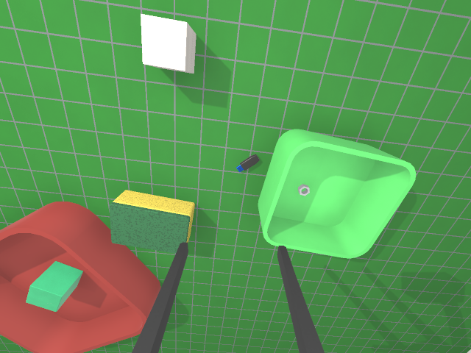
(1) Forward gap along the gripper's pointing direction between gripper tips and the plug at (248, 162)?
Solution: Still 6.0in.
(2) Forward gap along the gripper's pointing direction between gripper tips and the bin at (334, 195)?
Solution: Still 6.1in.
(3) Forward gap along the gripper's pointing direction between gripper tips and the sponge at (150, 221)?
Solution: Still 4.7in.
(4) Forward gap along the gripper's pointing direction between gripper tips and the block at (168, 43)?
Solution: Still 4.6in.
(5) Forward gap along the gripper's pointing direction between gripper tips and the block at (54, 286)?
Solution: Still 4.6in.
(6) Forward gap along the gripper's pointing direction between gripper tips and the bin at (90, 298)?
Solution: Still 6.1in.
